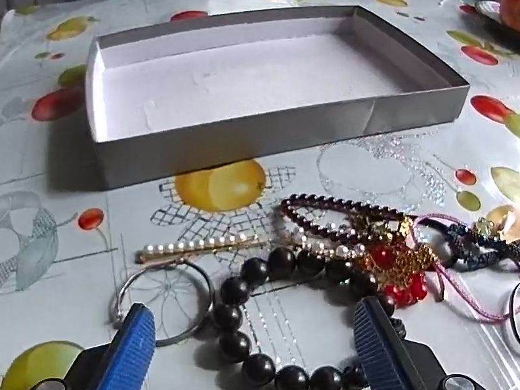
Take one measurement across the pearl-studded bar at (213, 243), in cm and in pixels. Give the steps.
Actual size ≈ 7.0 cm
Edge pixels: (136, 255), (262, 237)
Size in the image = √((262 − 136)² + (255 − 237)²) = 127 px
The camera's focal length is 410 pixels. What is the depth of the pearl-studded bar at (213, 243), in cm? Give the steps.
Depth = focal length × actual size ÷ size in the image = 410 × 7.0 ÷ 127 = 22.6 cm
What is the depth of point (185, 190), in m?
0.251
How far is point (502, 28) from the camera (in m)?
0.484
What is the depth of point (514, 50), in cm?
47.0
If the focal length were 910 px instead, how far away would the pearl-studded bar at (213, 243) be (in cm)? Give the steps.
Depth = focal length × actual size ÷ size in the image = 910 × 7.0 ÷ 127 = 50.2 cm
